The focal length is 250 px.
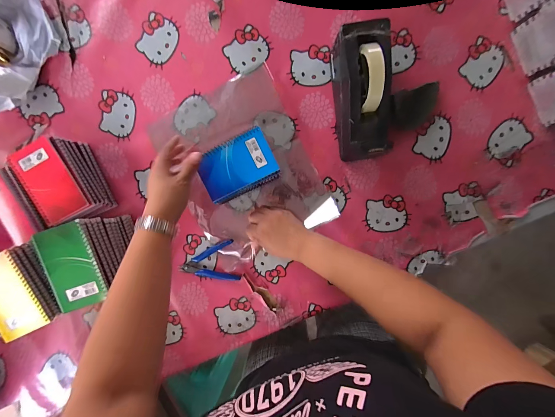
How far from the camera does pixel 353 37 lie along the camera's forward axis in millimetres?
383

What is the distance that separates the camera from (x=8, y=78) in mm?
463

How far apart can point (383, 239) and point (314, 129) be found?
0.850ft

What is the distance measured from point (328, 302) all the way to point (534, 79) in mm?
562

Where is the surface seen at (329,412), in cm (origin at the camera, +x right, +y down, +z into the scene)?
(4.4, 17.1, 20.9)

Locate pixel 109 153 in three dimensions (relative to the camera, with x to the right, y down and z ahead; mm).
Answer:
(-327, -107, 485)

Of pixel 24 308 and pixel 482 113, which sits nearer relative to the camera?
pixel 24 308

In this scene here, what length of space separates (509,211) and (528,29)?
32.0 centimetres

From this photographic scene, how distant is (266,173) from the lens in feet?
1.435

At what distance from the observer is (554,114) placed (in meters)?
0.443

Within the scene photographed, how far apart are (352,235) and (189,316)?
0.373m

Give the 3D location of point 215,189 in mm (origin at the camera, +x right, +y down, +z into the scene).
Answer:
(-108, -34, 440)

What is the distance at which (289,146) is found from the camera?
0.487 meters

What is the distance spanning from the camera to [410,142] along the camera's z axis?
1.598 feet

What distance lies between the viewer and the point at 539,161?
1.557 ft

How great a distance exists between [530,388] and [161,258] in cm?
39.4

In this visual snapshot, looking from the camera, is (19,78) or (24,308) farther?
(19,78)

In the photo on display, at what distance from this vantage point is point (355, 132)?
41.9 centimetres

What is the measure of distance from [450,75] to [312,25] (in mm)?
274

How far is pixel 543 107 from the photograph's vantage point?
457mm
